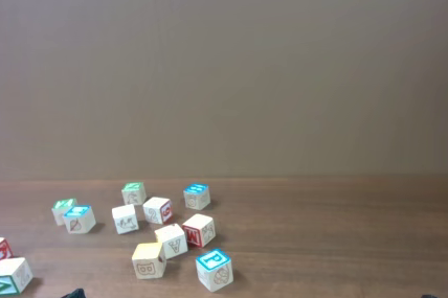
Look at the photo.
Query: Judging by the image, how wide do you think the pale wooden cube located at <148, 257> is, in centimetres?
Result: Around 3.6 cm.
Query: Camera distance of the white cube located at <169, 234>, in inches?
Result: Around 16.7 in.
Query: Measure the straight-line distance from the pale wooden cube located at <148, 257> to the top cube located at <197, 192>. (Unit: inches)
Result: Around 6.5 in.
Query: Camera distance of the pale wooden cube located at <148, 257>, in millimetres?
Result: Around 386 mm.
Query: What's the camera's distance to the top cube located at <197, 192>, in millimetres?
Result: Around 530 mm.
